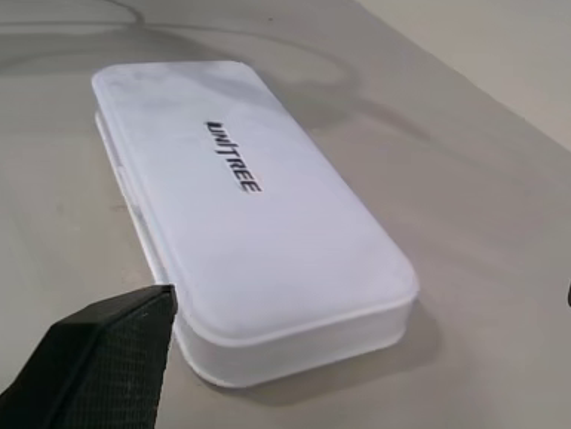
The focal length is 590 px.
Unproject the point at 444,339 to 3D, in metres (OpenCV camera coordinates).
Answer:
(0.061, 0.048, 0.216)

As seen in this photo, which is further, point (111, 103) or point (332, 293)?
point (111, 103)

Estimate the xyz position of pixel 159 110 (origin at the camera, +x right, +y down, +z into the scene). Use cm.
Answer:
(-5.8, -4.8, 28.1)

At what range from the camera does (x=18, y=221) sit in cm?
25.1

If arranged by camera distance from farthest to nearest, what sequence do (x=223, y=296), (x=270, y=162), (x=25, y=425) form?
(x=270, y=162), (x=223, y=296), (x=25, y=425)

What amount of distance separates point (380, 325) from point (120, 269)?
0.346 ft

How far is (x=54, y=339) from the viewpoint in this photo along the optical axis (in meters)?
0.07

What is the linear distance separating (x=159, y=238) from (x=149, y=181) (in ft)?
0.11

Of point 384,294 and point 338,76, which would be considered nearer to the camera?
point 384,294

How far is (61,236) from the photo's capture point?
0.25m

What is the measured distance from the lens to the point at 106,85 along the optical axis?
0.29 m

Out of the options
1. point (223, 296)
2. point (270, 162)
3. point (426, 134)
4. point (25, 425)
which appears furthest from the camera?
point (426, 134)

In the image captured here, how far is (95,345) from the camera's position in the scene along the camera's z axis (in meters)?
0.07

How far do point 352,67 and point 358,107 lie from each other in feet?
0.23

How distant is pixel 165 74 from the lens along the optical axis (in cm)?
31.0

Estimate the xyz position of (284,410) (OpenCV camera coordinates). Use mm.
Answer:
(-1, 64, 185)

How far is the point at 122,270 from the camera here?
0.23m

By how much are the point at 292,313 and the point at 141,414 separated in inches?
4.12

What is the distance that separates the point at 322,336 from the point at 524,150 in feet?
0.81

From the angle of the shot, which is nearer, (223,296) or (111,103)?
(223,296)

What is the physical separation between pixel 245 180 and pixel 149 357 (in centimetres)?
16.2

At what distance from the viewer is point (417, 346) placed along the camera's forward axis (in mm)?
213

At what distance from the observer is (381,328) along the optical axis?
20.3 cm
